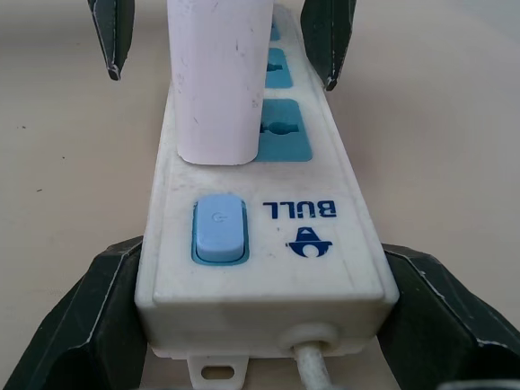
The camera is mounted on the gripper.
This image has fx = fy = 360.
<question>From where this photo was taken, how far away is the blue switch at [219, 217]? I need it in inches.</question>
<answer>3.1 in</answer>
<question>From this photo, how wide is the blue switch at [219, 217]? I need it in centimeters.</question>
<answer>1.1 cm</answer>
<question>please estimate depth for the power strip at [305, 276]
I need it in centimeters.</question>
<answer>7.4 cm</answer>
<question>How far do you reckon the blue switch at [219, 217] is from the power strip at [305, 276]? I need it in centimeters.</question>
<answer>2.2 cm</answer>
